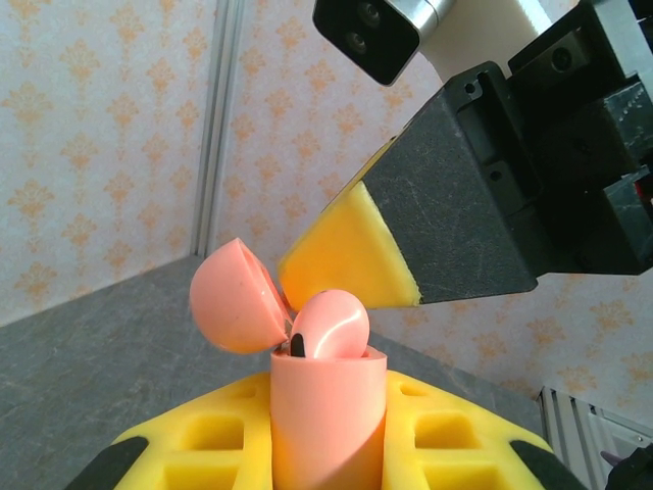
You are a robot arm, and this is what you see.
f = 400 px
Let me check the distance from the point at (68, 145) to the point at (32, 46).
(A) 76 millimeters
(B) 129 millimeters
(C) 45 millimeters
(B)
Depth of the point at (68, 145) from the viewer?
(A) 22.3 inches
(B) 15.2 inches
(A)
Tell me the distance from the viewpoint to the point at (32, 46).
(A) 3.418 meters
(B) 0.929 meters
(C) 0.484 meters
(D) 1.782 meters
(C)
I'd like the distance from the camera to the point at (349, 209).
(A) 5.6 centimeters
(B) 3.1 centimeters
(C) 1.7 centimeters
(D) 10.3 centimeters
(D)
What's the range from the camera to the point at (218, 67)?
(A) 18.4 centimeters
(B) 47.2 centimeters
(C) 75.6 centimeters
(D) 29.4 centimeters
(C)
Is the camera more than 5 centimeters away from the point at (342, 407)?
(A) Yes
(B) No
(A)
